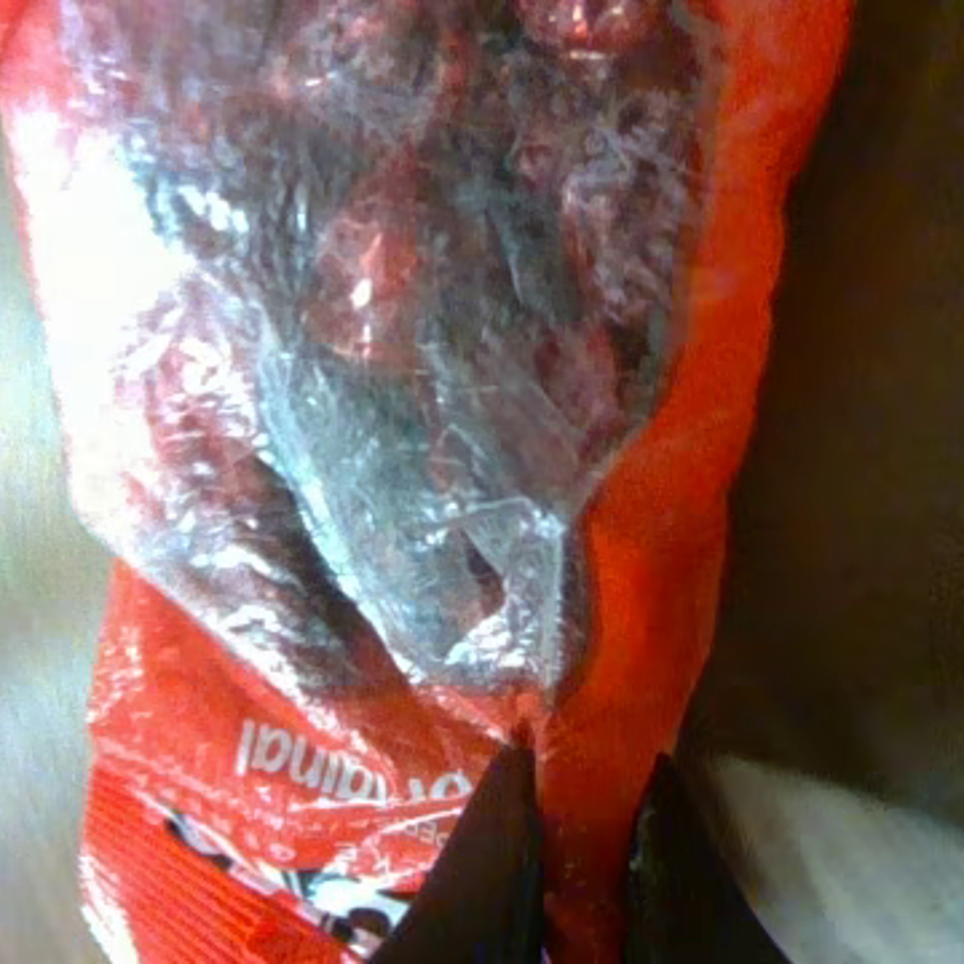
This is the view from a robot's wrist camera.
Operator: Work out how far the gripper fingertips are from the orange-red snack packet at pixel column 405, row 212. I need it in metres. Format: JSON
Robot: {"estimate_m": 0.063}
